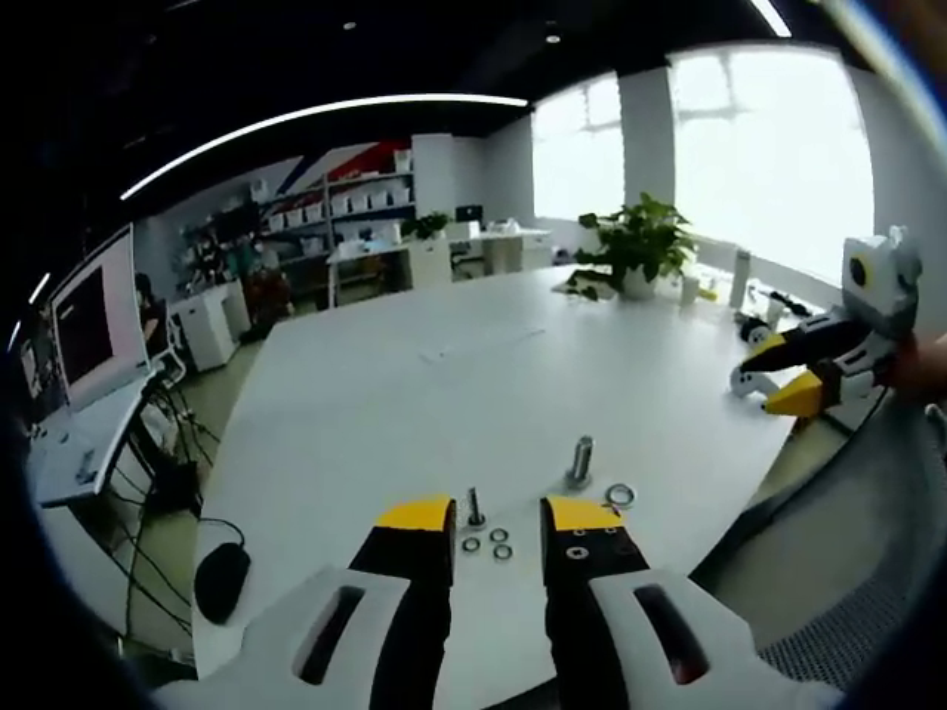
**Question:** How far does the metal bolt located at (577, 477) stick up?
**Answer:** 6.6 centimeters

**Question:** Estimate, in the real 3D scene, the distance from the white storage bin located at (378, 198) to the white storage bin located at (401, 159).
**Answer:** 83.7 centimeters

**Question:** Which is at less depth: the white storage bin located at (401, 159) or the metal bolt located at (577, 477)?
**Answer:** the metal bolt

